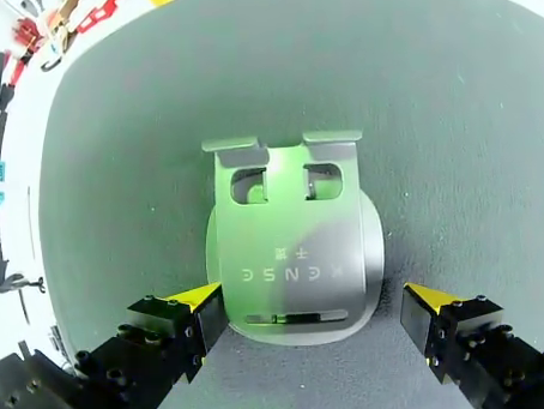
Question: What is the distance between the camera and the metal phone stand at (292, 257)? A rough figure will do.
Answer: 10 cm.

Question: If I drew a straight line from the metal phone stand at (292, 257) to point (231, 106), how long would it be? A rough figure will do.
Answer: 8 cm.

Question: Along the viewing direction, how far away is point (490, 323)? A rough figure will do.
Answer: 5 cm.

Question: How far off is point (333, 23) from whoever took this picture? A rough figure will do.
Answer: 12 cm.

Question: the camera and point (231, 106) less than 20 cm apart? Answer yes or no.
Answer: Yes.

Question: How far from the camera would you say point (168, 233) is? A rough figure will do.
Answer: 12 cm.

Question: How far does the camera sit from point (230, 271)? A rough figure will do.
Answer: 10 cm.

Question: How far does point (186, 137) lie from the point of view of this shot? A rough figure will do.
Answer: 13 cm.

